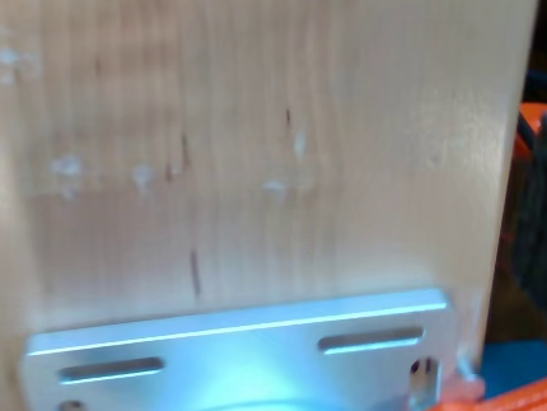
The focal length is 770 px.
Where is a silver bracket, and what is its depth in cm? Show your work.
Position in the image: (235, 358)
Opposite edges: (24, 394), (452, 347)
Apparent size = sqrt((452 - 24)**2 + (394 - 347)**2) = 431 px
Physical size ~ 12.6 cm
Depth = focal length * physical size / apparent size = 770 * 12.6 / 431 = 22.5 cm
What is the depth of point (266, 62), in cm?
19.1
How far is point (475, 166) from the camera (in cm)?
20.8
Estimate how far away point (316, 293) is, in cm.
22.3
